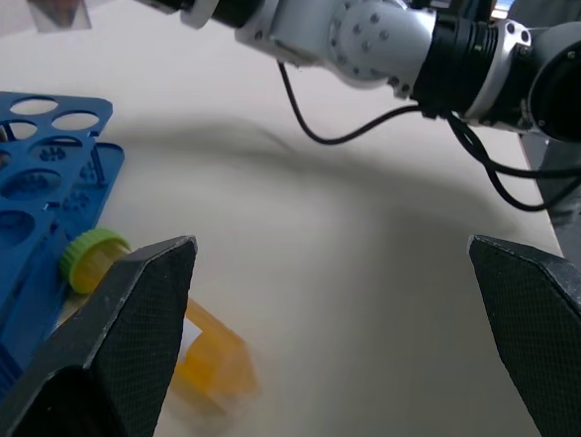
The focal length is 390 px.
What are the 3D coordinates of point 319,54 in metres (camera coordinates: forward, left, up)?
(0.253, -0.019, 0.109)

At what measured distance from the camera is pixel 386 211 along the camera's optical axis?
0.28 metres

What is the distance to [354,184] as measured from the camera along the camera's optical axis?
0.30m

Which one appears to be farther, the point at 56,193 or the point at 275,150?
the point at 275,150

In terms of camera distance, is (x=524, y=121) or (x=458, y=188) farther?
(x=458, y=188)

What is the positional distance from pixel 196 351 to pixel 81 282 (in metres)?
0.08

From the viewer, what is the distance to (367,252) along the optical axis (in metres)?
0.25

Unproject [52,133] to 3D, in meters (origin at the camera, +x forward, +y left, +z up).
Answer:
(0.238, 0.147, 0.053)

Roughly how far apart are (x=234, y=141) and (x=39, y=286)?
7.64 inches

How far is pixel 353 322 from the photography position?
0.676 ft

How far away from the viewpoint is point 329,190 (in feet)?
0.96

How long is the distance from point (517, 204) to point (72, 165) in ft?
1.01

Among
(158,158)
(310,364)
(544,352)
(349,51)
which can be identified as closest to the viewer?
(544,352)

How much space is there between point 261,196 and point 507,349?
0.21 m

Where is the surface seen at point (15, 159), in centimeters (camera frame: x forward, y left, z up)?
(21.7, 15.5, 3.4)

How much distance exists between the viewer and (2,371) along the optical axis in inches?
6.08

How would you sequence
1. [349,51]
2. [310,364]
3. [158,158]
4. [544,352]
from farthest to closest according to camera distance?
[158,158] → [349,51] → [310,364] → [544,352]

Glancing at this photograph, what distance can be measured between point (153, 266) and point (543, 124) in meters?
0.24

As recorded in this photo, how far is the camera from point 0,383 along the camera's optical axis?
15.7 centimetres

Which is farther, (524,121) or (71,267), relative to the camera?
(524,121)

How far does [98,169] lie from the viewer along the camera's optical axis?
25.8 centimetres

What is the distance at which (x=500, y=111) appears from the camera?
0.25 metres

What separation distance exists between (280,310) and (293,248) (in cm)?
4.8
